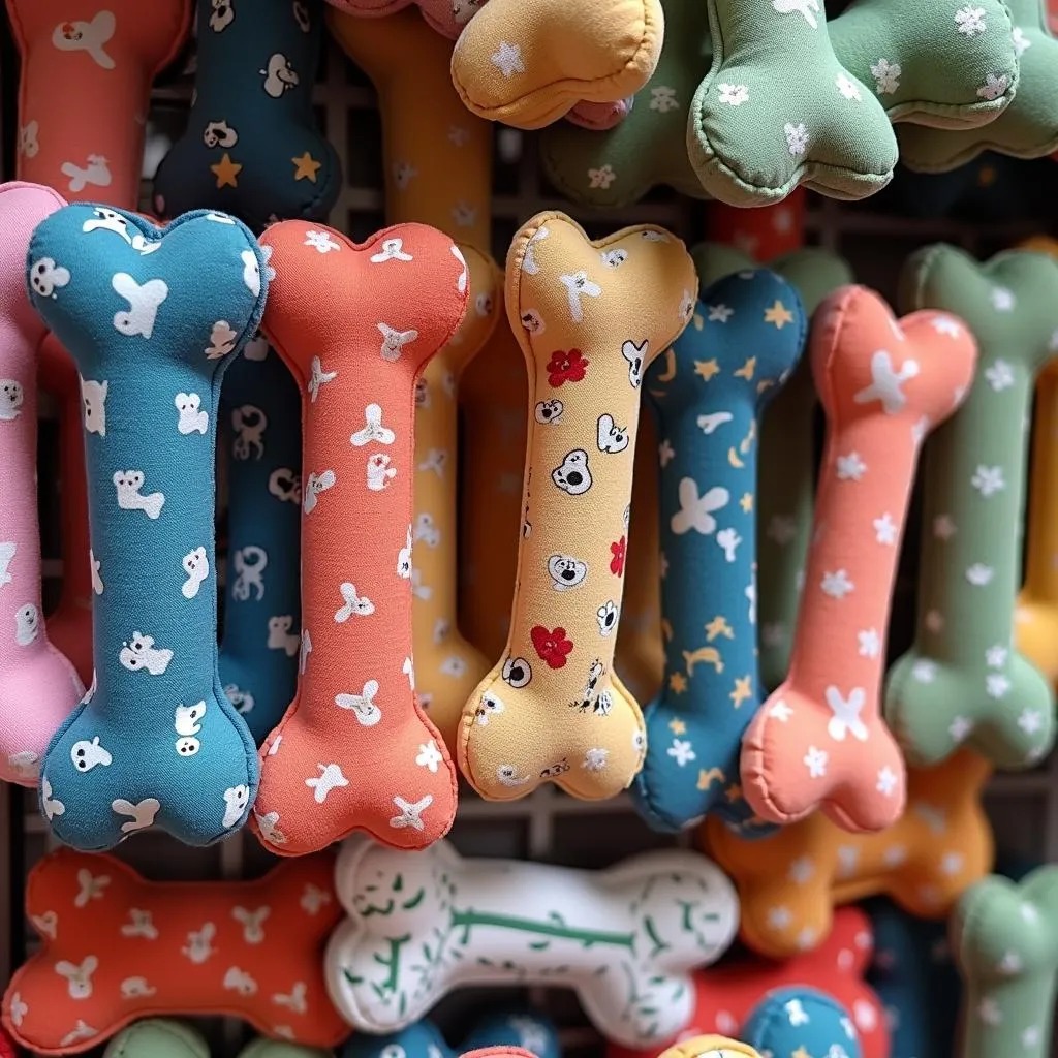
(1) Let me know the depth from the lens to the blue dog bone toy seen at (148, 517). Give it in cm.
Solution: 45.9 cm
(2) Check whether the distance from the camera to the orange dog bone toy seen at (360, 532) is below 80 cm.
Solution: Yes
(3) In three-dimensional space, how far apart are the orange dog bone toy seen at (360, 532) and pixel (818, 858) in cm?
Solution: 20.9 cm
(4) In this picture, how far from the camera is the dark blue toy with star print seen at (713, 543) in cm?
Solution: 52.0 cm
